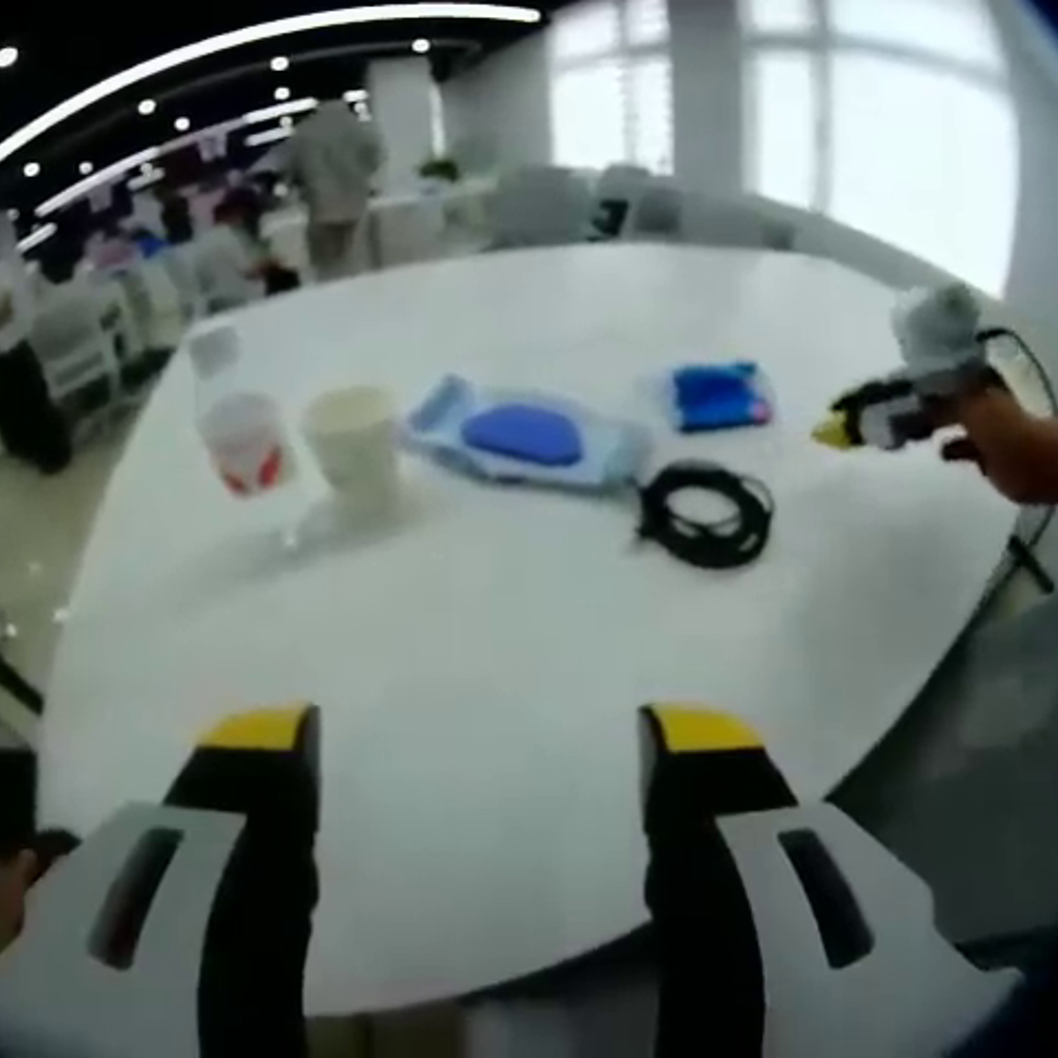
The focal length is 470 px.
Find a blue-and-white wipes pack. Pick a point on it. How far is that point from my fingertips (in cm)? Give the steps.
Where the fingertips would meet: at (461, 699), depth ≈ 12.4 cm
Blue-and-white wipes pack: at (470, 428), depth ≈ 41.4 cm
Forward = object depth - fingertip depth = 41.4 - 12.4 = 29.0 cm
Right of the fingertips ≈ 0.2 cm
Down from the fingertips ≈ -13.1 cm
Total distance = sqrt(forward^2 + right^2 + down^2) = sqrt(29.0^2 + 0.2^2 + (-13.1)^2) = 31.8 cm
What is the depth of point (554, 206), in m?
1.963
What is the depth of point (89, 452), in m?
2.096
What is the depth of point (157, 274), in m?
2.506
